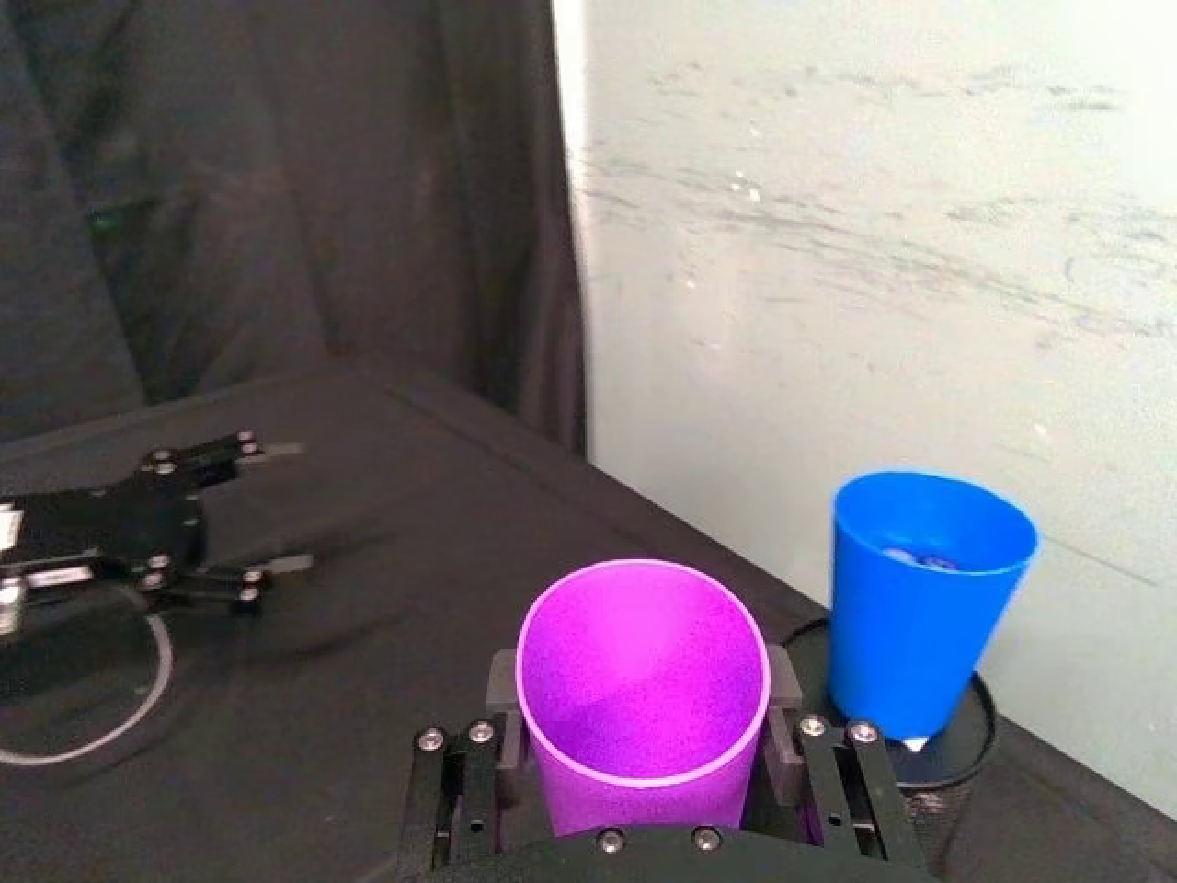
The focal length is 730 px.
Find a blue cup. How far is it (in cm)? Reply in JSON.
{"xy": [933, 552], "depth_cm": 27.2}
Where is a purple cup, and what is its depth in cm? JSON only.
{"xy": [644, 657], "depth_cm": 17.2}
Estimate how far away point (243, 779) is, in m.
0.356
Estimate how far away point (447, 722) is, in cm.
38.7
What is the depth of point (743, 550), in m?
0.918
